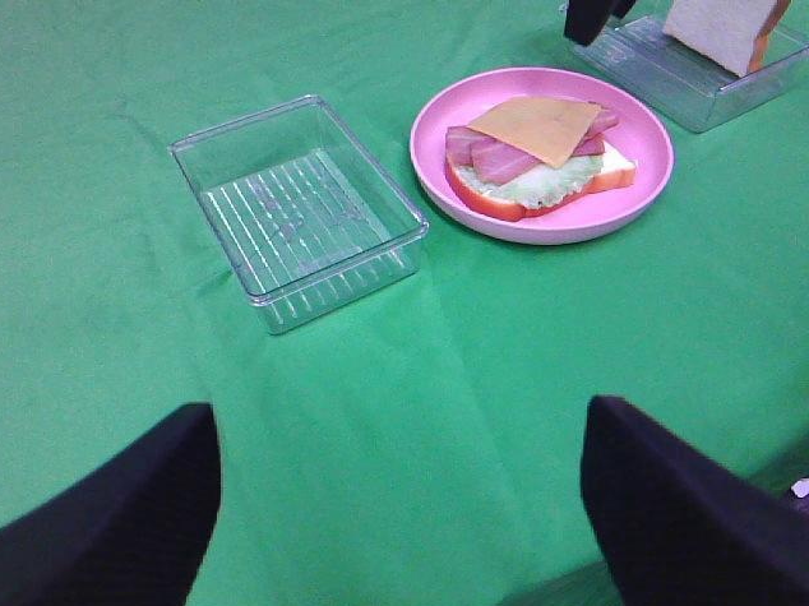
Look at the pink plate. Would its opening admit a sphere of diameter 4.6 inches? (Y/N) Y
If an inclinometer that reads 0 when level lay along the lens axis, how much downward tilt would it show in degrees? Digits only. 52
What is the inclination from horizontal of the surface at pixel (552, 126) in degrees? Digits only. 4
